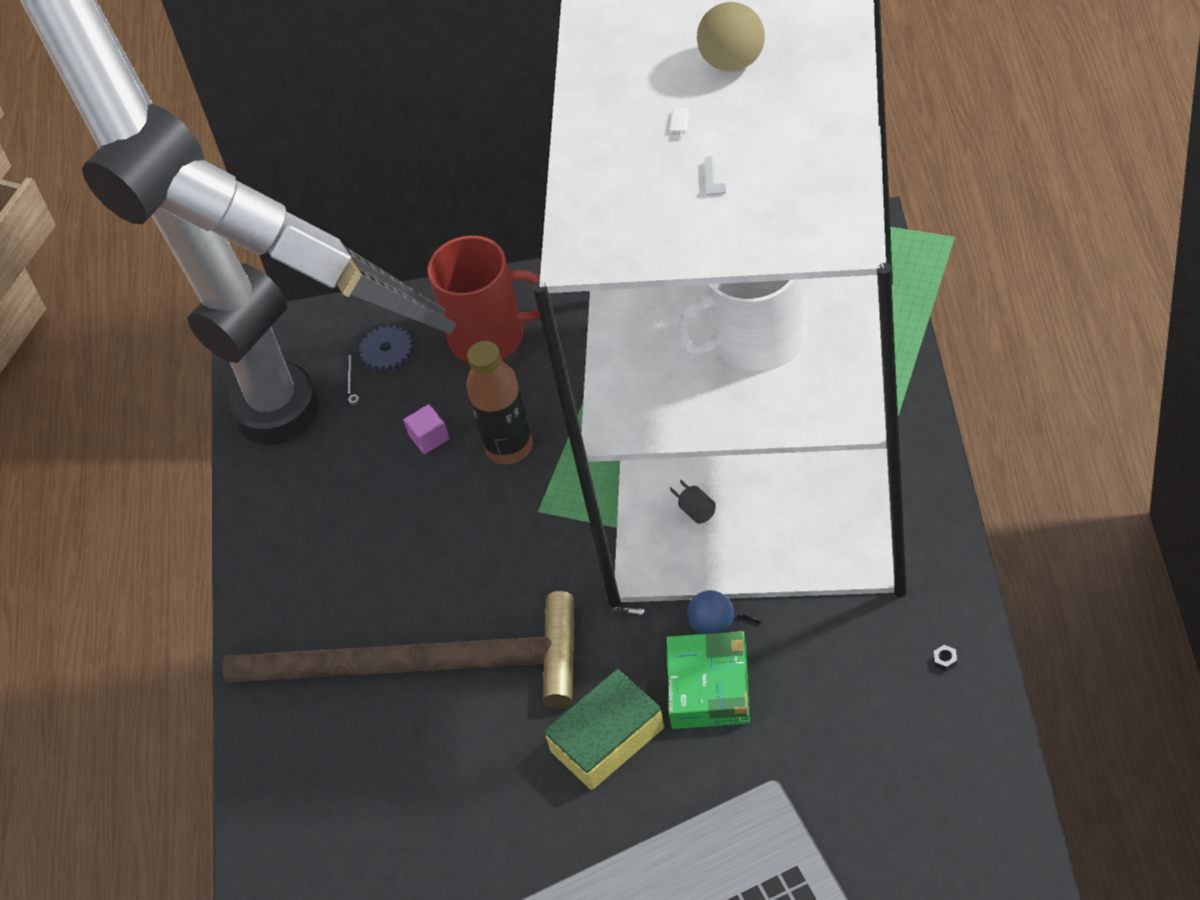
* **lens-to-plug at pixel 678,122 distance:** 184 cm
* **depth to the box at pixel 707,680:** 203 cm
* **estimated depth of the hex key at pixel 711,178:** 180 cm
